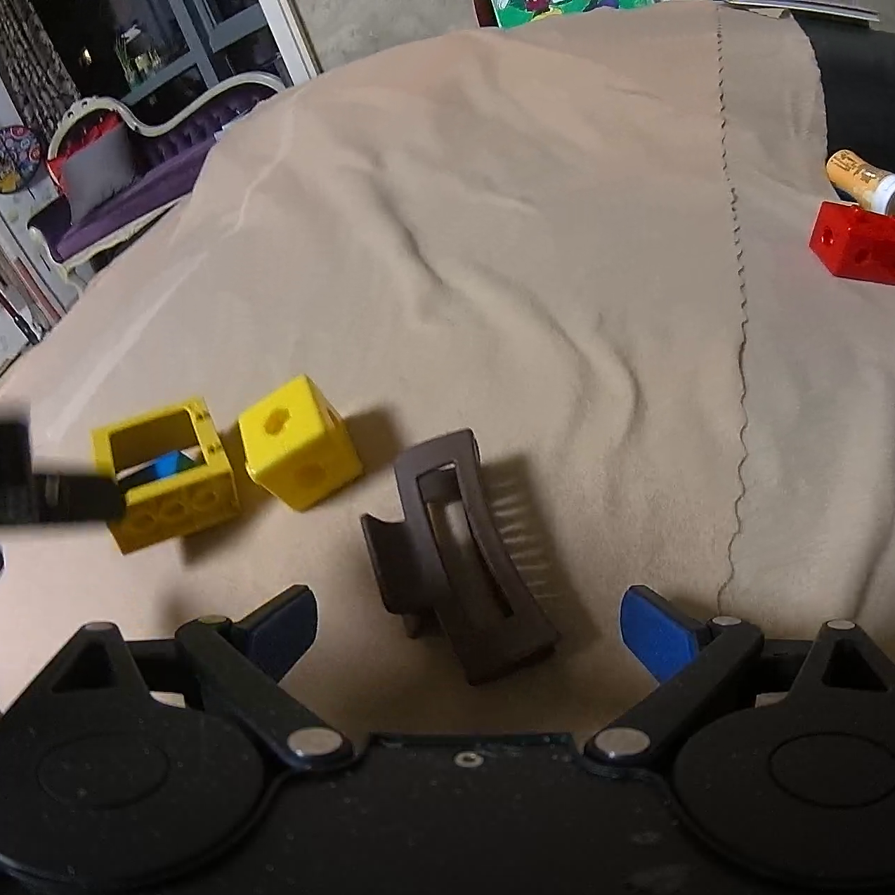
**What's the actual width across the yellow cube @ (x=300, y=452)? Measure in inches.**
Just about 1.6 inches.

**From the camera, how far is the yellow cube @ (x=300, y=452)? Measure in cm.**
About 18.6 centimeters from the camera.

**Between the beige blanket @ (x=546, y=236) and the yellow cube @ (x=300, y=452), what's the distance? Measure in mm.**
I get 197 millimeters.

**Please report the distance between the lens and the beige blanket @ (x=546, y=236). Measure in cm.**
It's roughly 29.0 centimeters from the lens.

